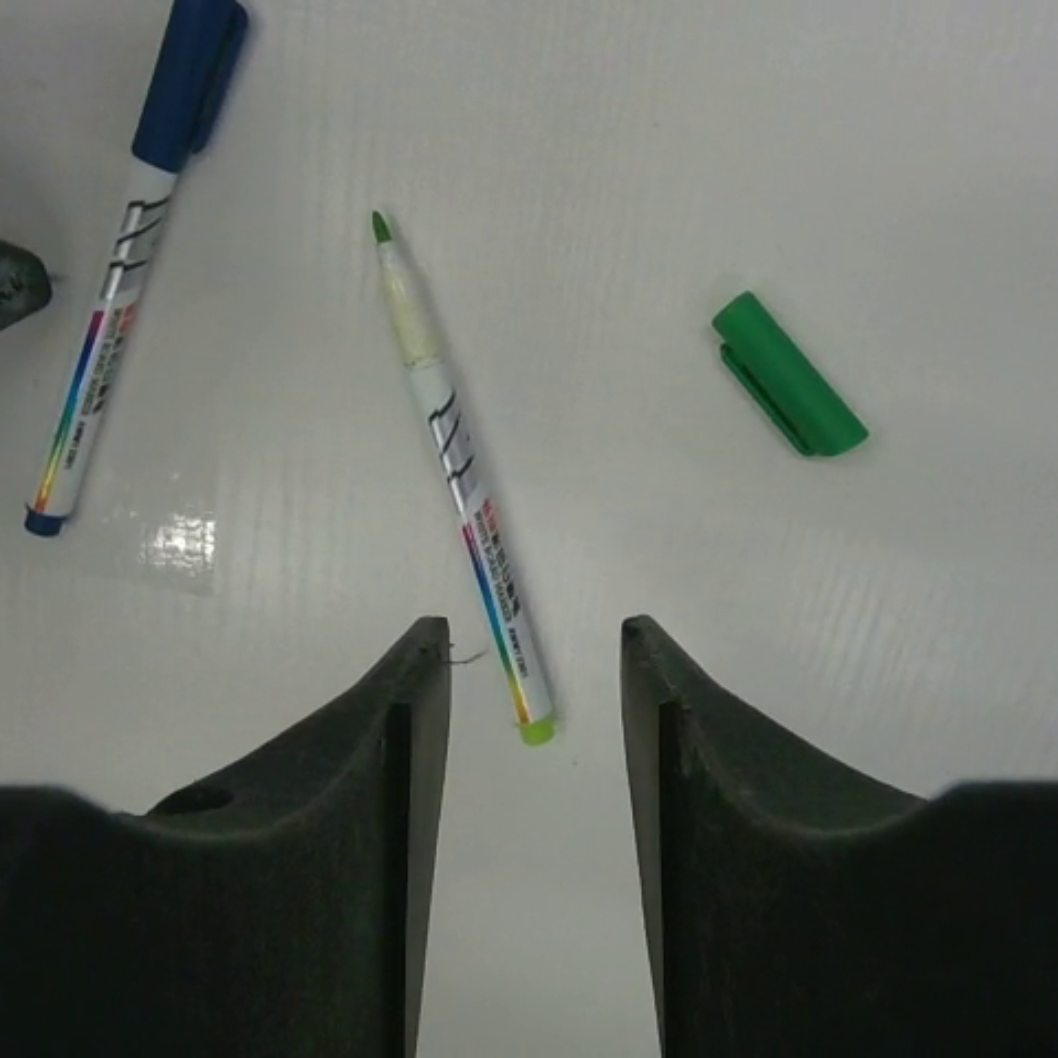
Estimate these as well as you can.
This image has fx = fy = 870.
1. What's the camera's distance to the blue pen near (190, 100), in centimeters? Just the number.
18.7
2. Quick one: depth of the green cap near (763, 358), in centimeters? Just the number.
18.8
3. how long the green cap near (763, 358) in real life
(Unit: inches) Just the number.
1.6
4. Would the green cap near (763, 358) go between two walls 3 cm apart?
Yep.
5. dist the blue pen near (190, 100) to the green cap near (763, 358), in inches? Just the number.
5.4
